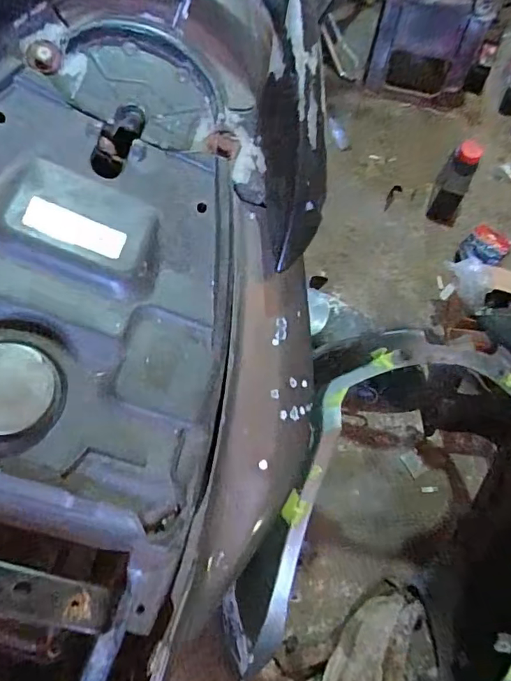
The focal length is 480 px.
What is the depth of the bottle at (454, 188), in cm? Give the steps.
Endpoints: (472, 139), (436, 223)
Physical span ≈ 22.2 cm
Apparent span = sqrt((472 - 436)^2 + (223 - 139)^2) = 91 px
Distance = focal length * physical span / apparent span = 480 * 22.2 / 91 = 117.1 cm
